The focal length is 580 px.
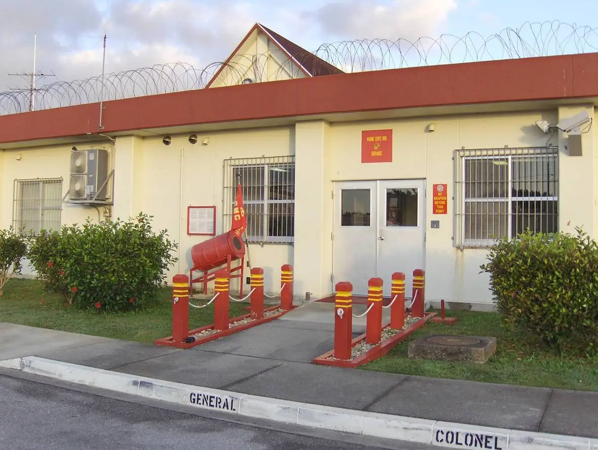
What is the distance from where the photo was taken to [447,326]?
9.38 metres

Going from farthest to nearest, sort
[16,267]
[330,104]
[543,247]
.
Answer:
[16,267] → [330,104] → [543,247]

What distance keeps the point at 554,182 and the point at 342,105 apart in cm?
415

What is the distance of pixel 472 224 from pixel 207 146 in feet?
20.9

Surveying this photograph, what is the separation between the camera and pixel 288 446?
4.98m

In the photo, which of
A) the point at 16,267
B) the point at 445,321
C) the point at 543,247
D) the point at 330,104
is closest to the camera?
the point at 543,247

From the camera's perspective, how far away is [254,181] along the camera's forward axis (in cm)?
1321

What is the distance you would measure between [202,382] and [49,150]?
12.2 meters

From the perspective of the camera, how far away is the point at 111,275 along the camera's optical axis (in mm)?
10484

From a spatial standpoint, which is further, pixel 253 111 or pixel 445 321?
pixel 253 111

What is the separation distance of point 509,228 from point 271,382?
6.20 meters

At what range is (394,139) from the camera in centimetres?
1174

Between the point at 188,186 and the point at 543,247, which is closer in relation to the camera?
the point at 543,247

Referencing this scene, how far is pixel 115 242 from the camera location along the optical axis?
35.3 feet

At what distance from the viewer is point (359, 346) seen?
806cm

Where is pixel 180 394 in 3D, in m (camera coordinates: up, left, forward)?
(-1.82, 1.28, 6.29)

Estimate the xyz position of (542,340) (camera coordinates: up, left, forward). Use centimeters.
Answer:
(-146, -308, 738)

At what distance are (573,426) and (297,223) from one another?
7.78 meters

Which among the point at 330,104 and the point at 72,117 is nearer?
the point at 330,104

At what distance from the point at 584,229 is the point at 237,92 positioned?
724 centimetres

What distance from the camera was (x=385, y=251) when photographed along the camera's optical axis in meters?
11.8

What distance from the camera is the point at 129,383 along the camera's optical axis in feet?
21.8

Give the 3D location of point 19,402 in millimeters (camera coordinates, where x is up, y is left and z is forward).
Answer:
(-1876, 2958, 6160)
